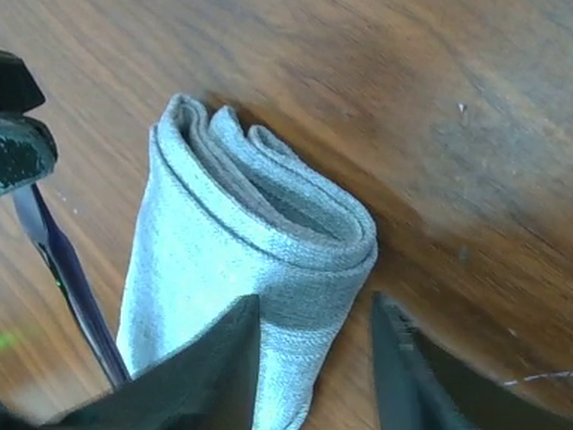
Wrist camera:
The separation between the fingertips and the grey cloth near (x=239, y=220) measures 1.1 inches.
